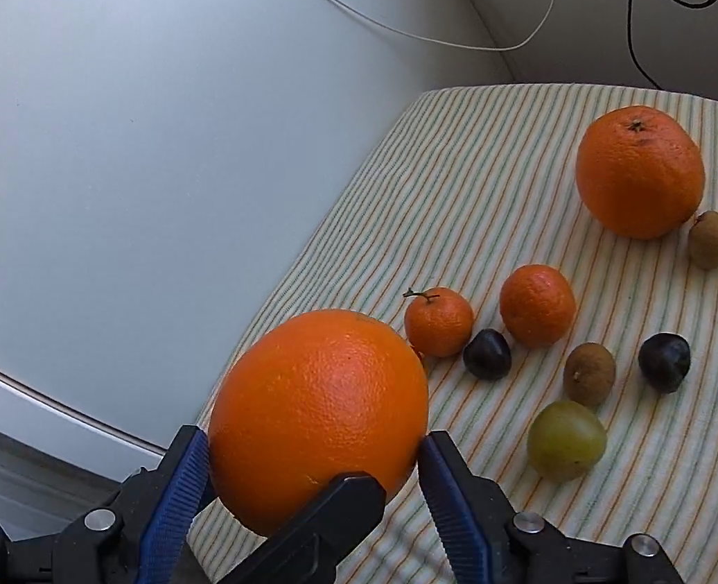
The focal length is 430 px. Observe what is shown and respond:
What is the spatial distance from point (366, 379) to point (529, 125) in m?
0.282

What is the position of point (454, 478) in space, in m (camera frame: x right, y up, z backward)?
(0.023, -0.042, -0.090)

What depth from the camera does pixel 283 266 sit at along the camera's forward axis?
36.8 centimetres

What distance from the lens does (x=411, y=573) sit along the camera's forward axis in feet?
0.567

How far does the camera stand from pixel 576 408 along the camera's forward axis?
0.512 ft

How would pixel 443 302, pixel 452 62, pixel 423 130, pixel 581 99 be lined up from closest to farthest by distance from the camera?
pixel 443 302
pixel 581 99
pixel 423 130
pixel 452 62

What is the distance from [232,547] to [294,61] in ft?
1.252

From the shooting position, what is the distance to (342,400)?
103 millimetres

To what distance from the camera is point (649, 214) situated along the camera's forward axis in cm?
17.6

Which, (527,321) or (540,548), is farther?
(527,321)

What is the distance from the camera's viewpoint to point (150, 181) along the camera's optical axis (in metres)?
0.277

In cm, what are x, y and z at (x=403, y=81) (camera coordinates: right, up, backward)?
(5.0, 21.9, -40.6)

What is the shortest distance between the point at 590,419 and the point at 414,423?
0.295 ft

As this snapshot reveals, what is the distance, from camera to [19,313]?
228 mm

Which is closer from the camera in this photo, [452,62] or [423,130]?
[423,130]

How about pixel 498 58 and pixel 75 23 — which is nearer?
pixel 75 23

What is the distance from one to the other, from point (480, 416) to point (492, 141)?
21.9 cm

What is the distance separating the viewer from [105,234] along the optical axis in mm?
264

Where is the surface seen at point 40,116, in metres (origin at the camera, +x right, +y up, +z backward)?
(-0.209, 0.126, -0.212)

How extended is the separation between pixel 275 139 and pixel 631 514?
34.8 cm

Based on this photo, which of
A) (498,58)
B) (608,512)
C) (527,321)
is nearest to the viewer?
(608,512)

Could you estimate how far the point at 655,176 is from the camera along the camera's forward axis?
16.5 cm

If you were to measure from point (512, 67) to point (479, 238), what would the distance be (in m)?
0.383
